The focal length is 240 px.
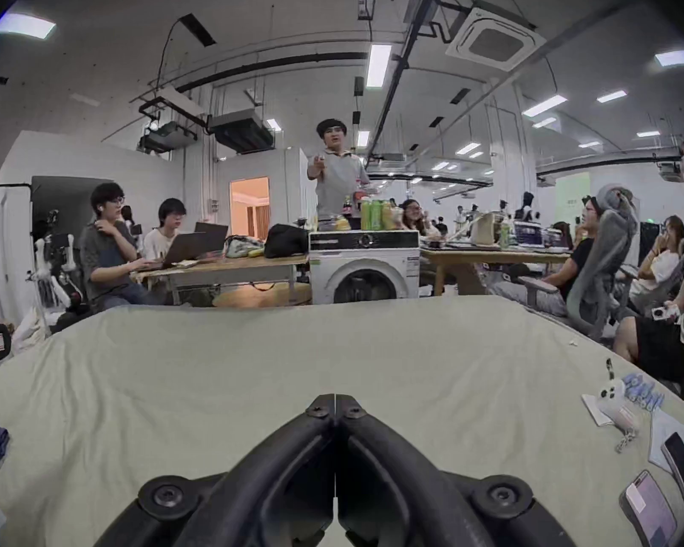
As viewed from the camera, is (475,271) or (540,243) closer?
(540,243)

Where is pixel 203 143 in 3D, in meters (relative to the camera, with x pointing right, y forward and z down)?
(-3.459, 4.944, -3.367)

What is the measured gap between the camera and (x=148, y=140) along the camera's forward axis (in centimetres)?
373.9

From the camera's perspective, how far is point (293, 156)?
576.4 cm

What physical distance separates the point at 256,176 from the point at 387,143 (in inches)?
188.96

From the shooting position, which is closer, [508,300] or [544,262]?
[508,300]

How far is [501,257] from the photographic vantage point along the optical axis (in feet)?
3.943

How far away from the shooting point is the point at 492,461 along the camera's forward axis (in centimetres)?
20.9

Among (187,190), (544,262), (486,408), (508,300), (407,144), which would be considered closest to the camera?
(486,408)

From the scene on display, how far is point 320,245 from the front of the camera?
4.065ft

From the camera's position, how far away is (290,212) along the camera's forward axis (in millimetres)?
6022

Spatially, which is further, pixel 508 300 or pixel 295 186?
pixel 295 186

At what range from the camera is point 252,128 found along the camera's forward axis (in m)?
4.457

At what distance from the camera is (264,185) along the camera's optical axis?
19.901 ft

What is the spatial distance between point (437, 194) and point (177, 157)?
8030mm

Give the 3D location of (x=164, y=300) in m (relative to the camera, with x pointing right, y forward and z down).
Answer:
(-1.293, 1.443, 0.177)

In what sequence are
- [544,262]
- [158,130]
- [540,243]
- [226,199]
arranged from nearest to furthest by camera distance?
1. [544,262]
2. [540,243]
3. [158,130]
4. [226,199]

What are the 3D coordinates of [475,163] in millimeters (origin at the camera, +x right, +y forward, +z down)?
(4554, 7007, -3836)

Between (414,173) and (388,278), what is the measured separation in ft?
26.071

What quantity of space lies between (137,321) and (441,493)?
1.104 meters

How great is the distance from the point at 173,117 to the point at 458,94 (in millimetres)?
7687

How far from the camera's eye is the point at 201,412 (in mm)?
316

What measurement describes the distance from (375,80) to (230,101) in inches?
169.37
